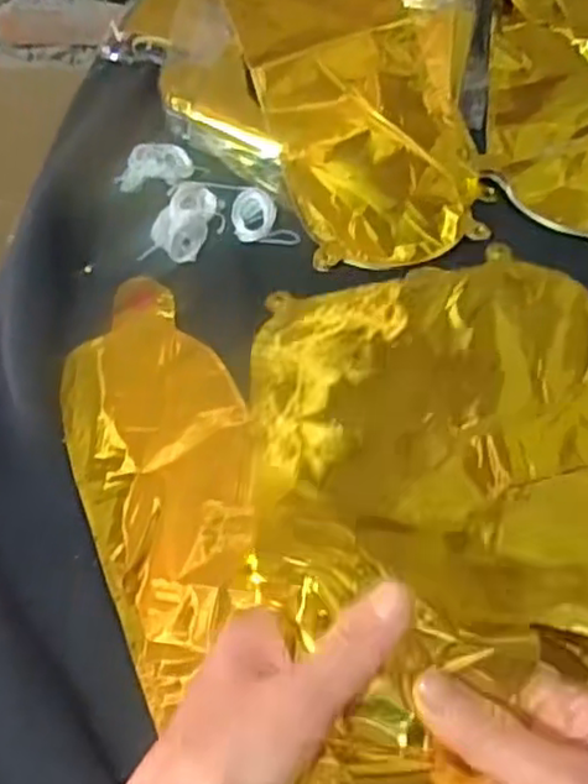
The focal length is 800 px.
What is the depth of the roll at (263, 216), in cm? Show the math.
Opposite edges: (234, 233), (299, 234)
Physical size ≈ 4.6 cm
Size in the image = sqrt((299 - 234)^2 + (234 - 233)^2) = 65 px
Distance from the camera = focal length * physical size / size in the image = 800 * 4.6 / 65 = 56.6 cm
